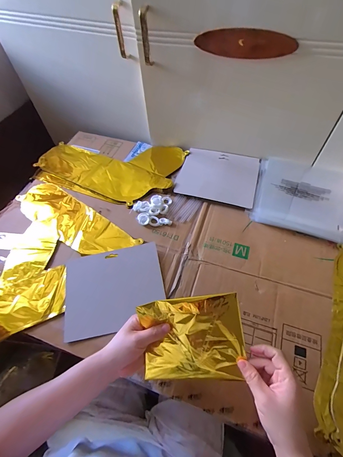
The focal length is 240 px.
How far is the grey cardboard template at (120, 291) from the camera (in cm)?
47.5
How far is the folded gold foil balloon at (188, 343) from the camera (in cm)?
35.9
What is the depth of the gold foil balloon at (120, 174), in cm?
68.6
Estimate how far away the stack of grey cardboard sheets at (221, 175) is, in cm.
63.3
